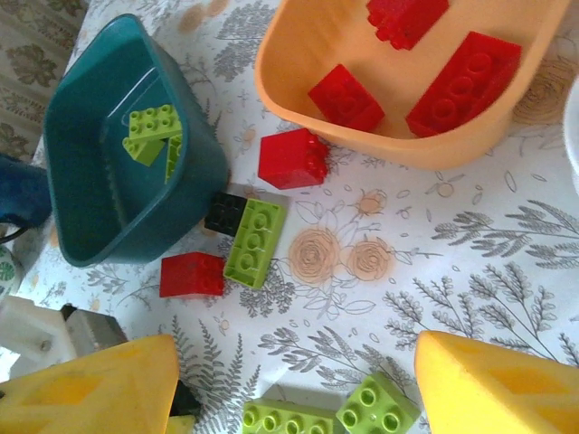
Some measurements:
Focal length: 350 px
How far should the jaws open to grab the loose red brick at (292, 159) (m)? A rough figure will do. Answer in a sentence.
The width across the loose red brick at (292, 159) works out to 0.05 m.

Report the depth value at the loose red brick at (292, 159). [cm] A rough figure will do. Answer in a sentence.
Along the camera's viewing axis, the loose red brick at (292, 159) is 24 cm out.

